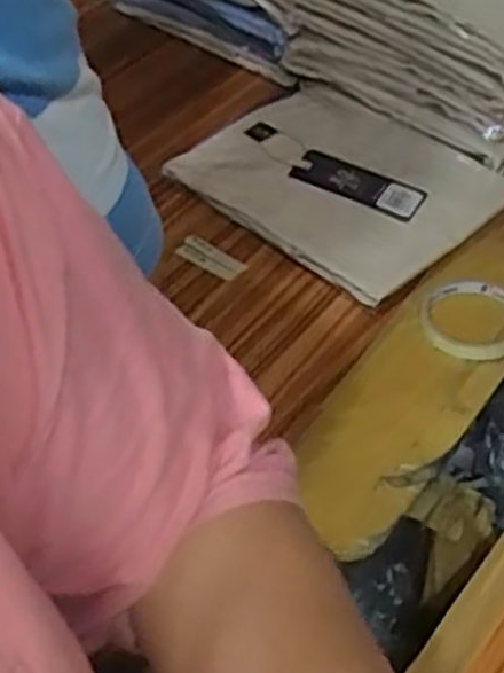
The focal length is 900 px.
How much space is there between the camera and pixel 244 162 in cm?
85.1

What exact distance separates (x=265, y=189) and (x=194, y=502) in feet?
1.725

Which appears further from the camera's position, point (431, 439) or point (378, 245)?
point (378, 245)

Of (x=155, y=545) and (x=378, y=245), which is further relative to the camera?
(x=378, y=245)

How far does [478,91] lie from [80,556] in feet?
2.165

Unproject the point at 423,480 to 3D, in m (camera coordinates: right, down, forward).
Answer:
(0.120, 0.102, 0.625)

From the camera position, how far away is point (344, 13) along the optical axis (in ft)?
2.845

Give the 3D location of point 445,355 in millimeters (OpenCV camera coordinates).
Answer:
(151, 16, 703)

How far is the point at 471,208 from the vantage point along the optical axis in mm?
793

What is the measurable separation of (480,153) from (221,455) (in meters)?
0.610

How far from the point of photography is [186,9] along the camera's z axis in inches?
39.26

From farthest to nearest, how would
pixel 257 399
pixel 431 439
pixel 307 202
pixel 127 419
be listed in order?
pixel 307 202 > pixel 431 439 > pixel 257 399 > pixel 127 419

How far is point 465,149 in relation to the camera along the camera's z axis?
856mm

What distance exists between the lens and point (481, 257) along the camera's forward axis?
0.783m

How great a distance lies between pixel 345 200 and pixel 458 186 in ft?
0.367

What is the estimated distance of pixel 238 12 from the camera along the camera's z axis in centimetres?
95.6

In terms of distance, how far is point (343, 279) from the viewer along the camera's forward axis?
0.749 metres

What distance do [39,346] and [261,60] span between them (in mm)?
795

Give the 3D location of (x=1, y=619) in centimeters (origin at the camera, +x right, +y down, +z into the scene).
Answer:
(-6.1, 6.9, 21.4)

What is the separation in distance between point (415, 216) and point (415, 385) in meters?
0.184

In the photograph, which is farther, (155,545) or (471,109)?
(471,109)

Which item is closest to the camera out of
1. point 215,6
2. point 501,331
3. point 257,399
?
point 257,399

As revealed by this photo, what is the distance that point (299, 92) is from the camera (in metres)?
0.963
